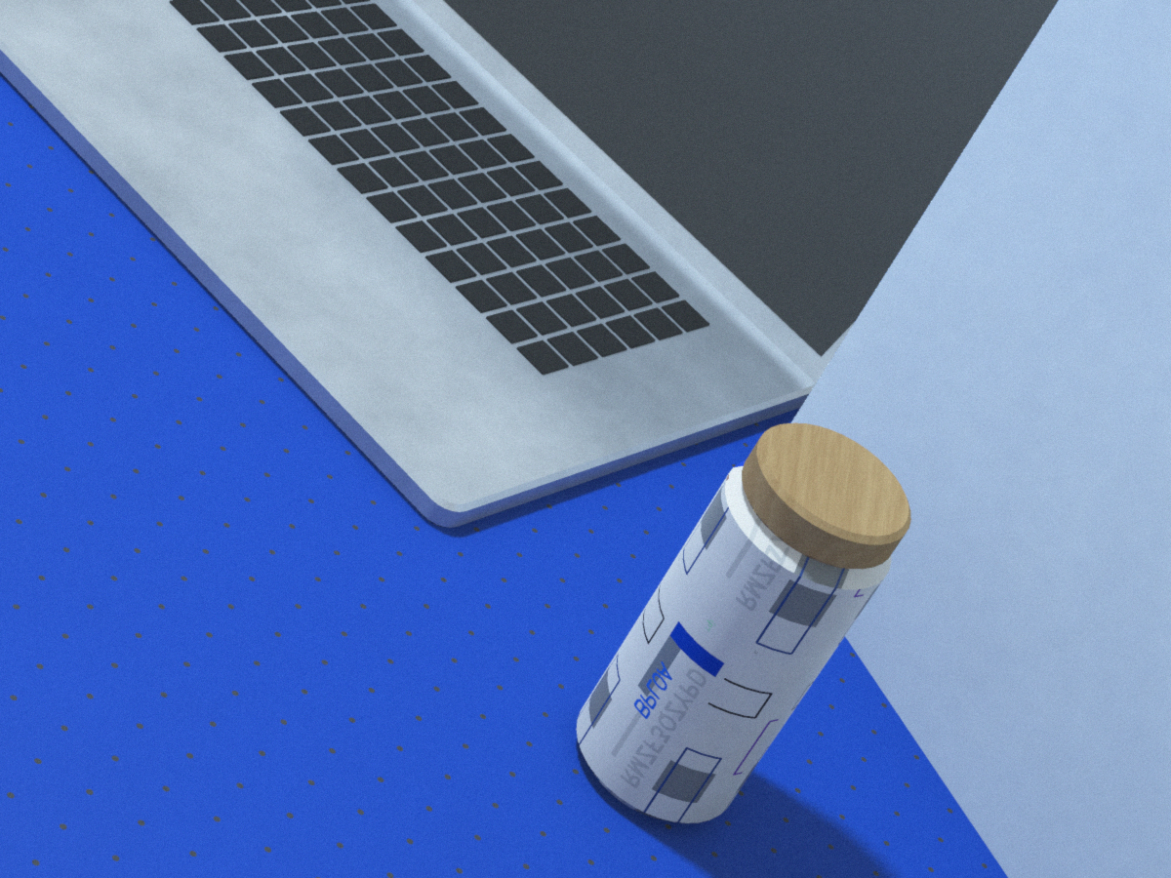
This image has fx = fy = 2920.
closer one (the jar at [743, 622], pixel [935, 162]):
The jar at [743, 622]
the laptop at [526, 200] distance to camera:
49.1 inches
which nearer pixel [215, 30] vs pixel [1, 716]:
Pixel [1, 716]
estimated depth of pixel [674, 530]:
44.7 inches
